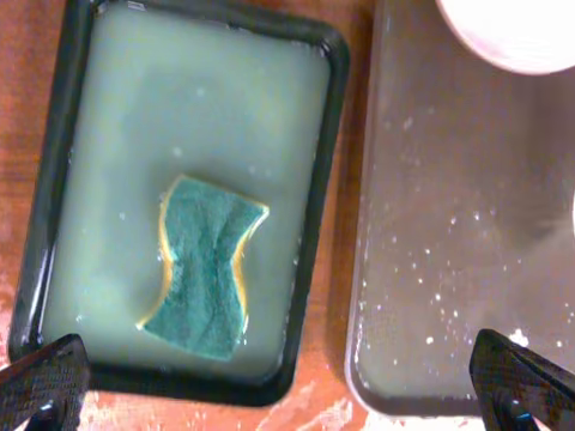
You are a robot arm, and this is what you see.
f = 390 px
> sideways offset the teal sponge vs gripper
Give it in centimeters. Roughly is fine. Spell it out.
six centimetres left
> how far do I still have to push forward to be even with the teal sponge
Give it in centimeters. Roughly is fine. Spell it out.
sixteen centimetres
